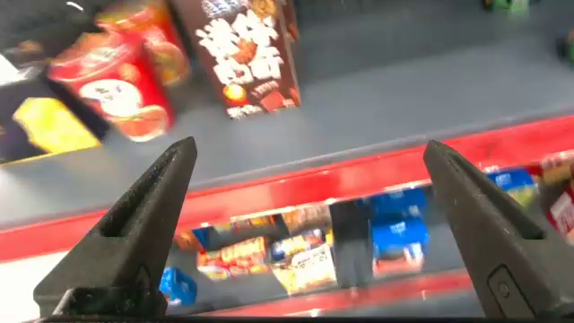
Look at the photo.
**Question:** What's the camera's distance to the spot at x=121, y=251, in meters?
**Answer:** Approx. 0.072 metres

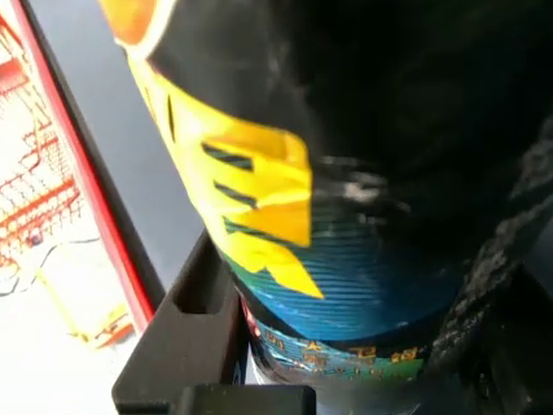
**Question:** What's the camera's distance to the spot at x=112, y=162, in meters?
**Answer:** Approx. 0.273 metres

